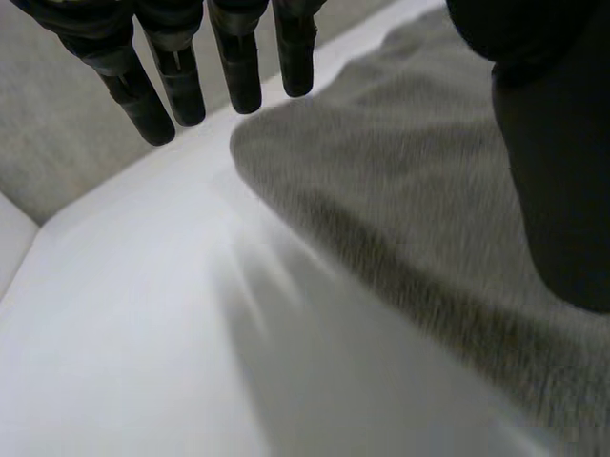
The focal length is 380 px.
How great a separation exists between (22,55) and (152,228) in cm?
40.2

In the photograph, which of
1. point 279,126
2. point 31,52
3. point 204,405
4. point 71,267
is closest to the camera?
point 204,405

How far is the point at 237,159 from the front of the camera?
355 millimetres

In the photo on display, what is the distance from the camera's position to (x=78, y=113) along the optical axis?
616 mm

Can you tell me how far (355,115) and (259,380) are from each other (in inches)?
8.65

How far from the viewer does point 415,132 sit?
9.71 inches

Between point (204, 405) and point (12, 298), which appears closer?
point (204, 405)

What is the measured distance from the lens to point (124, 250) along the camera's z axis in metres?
0.396

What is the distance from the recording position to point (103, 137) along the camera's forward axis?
64.4 cm

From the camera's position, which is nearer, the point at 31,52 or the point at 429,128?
the point at 429,128

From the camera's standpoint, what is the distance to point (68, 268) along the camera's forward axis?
437mm

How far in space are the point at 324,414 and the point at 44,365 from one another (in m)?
0.270

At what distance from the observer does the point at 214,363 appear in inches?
8.58

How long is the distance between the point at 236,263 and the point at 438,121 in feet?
0.567

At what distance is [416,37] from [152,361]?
1.387 feet

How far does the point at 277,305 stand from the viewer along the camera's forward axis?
0.748 ft

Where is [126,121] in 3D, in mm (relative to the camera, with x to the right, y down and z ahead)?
(-312, -192, 646)

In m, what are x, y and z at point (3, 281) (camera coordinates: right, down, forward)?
(-0.397, 0.065, 0.487)

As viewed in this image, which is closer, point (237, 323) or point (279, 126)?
point (237, 323)

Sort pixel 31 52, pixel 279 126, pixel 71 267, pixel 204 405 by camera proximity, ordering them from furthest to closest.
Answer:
pixel 31 52 > pixel 71 267 > pixel 279 126 > pixel 204 405

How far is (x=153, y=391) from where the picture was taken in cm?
22.6

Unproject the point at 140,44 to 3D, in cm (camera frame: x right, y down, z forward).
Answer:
(-26.8, -30.5, 60.1)
